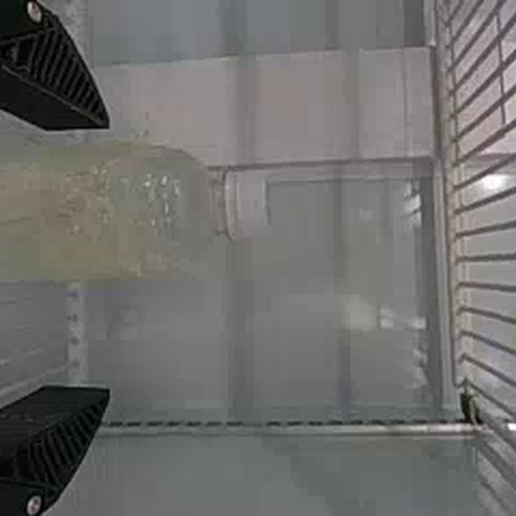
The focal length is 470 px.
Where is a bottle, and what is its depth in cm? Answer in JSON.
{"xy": [93, 209], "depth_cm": 19.0}
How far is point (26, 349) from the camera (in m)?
0.307
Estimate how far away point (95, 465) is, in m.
0.265
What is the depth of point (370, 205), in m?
0.363
